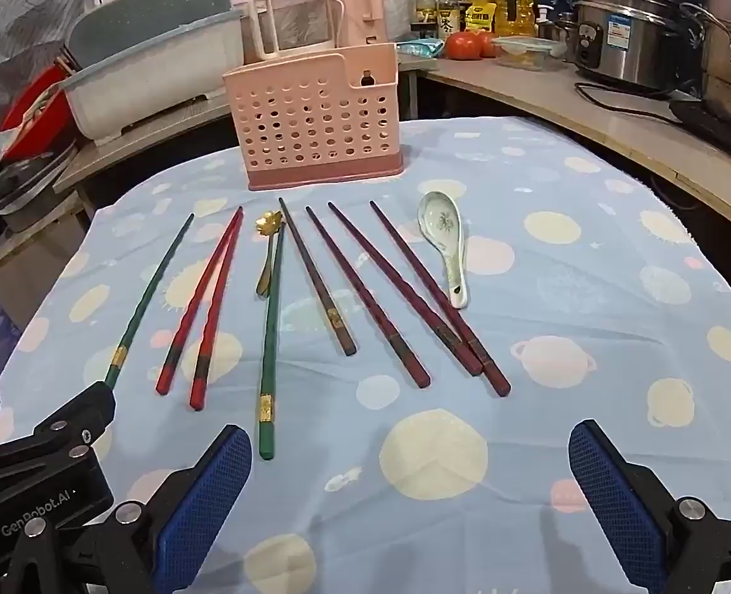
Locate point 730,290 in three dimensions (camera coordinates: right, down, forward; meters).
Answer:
(0.313, -0.012, 0.231)

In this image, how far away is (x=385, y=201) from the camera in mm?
376

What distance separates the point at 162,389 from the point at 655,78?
96.2 centimetres

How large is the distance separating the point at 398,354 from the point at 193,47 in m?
0.735

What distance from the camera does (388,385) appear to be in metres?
0.219

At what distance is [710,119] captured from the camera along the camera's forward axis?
390 mm

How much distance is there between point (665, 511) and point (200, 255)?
38.1 cm

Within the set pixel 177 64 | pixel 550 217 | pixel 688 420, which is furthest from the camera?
pixel 177 64

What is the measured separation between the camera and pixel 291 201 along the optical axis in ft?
1.323

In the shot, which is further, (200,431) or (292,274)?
(292,274)

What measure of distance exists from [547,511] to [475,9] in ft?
3.905

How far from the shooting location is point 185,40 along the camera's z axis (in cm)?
58.1

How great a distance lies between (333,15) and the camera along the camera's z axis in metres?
0.764

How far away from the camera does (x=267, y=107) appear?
37.7cm

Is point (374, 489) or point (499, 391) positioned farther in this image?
point (499, 391)

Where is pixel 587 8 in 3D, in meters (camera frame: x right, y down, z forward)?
(0.441, -0.630, 0.565)

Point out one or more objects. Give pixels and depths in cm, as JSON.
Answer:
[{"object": "lone green chopstick", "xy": [131, 328], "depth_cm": 28.6}, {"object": "small gold flower spoon", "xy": [269, 255], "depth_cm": 33.3}, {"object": "pink perforated utensil holder", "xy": [316, 125], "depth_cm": 38.9}, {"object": "rice cooker", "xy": [624, 40], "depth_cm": 53.8}, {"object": "white ceramic spoon", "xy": [447, 247], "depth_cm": 30.7}]

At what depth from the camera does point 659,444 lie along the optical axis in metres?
0.158
